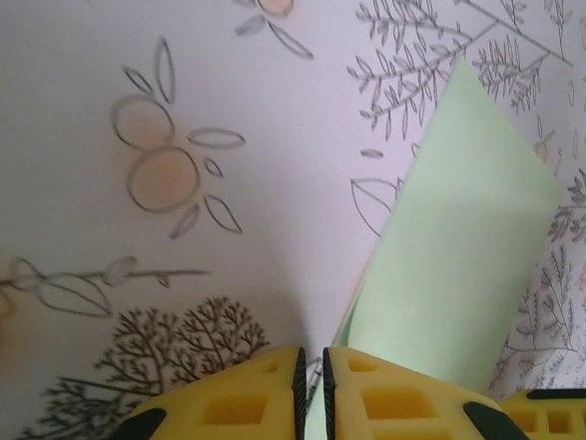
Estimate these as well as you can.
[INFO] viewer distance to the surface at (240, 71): 3.0 in.
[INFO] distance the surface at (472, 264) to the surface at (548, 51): 3.5 in.
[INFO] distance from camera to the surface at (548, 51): 5.7 in.
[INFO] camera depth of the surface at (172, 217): 2.8 in.
